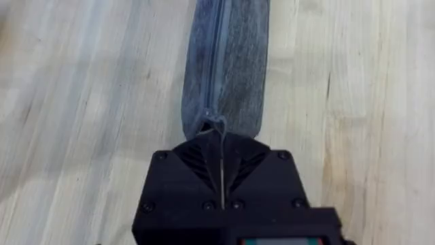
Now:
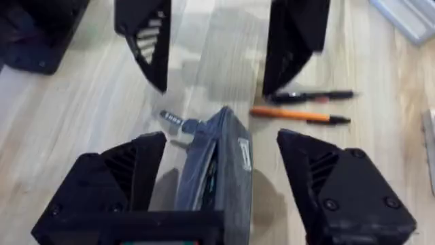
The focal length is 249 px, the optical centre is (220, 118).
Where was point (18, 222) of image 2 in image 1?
[36, 67]
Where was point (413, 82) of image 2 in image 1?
out of view
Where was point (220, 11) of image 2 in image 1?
out of view
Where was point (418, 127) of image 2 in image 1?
out of view
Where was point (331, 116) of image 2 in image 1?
out of view
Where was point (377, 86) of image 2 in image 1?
out of view
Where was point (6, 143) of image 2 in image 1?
out of view
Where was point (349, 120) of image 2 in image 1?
out of view
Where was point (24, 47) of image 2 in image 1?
out of view
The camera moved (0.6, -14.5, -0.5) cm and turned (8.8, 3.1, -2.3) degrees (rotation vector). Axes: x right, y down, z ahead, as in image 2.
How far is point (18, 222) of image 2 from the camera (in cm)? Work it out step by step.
Match in image 1: (36, 67)
Lens distortion: small
Corrected for the turn = (36, 67) rotated by (-8.8, -3.1, 2.3) degrees = (20, 97)
Disparity in y = 97 - 222 = -125 px
Pixels from centre = 97 - 118 = -21 px
Depth = (focal length * move down - pixels from centre * move ahead) / disparity = (249 * (-14.5) - (-21) * (-0.5)) / (-125) = (-3610.5 - 10.5) / (-125) = -3621 / (-125) = 29.0 cm
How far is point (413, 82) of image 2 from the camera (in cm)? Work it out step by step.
Match in image 1: out of view, so can't triangulate
Depth ~ 40.1 cm
